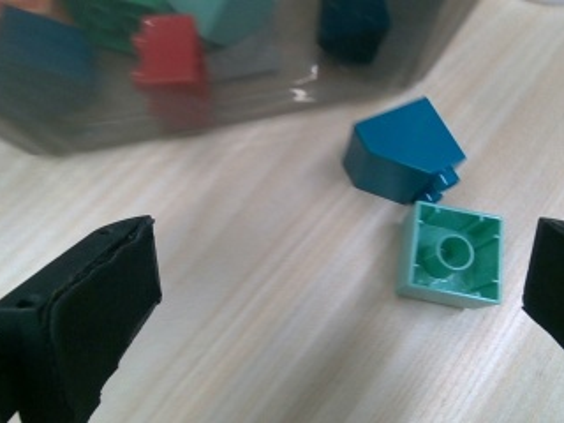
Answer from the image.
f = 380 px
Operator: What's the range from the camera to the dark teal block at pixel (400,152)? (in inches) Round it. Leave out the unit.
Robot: 5
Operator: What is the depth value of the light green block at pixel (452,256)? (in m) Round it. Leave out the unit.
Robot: 0.14
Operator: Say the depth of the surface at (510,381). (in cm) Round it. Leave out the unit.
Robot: 14
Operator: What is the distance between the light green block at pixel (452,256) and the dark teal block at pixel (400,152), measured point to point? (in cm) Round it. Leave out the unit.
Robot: 4
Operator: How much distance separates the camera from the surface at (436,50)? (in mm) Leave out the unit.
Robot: 150
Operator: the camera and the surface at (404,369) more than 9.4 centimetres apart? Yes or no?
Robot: Yes
